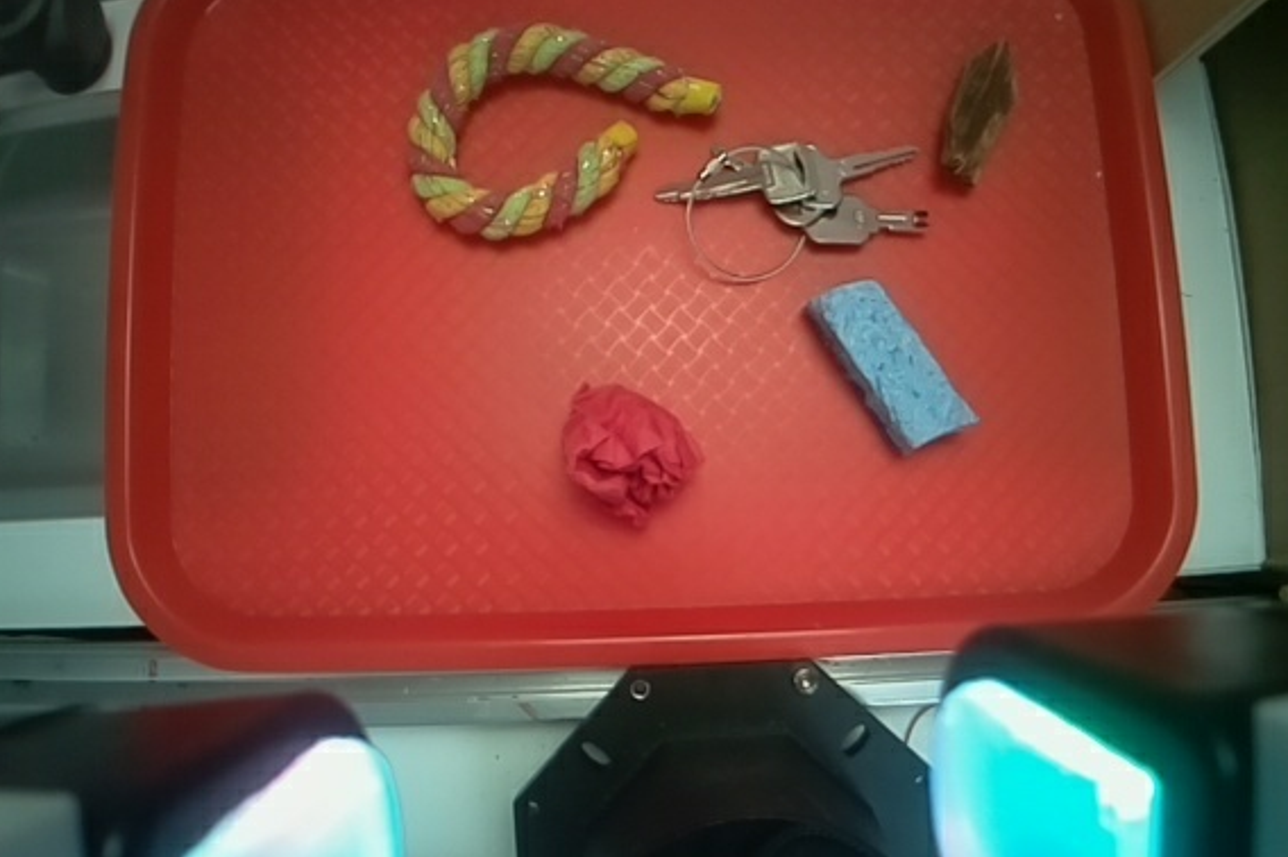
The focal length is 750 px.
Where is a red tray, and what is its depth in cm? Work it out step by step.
Position in the image: (187, 579)
Endpoints: (112, 294), (1175, 294)
Span in the image = 1175 - 112 = 1063 px
Actual span: about 41.4 cm
Distance from the camera = focal length * actual span / span in the image = 750 * 41.4 / 1063 = 29.2 cm
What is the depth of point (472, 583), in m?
0.281
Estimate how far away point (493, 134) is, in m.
0.290
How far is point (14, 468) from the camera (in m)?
0.288
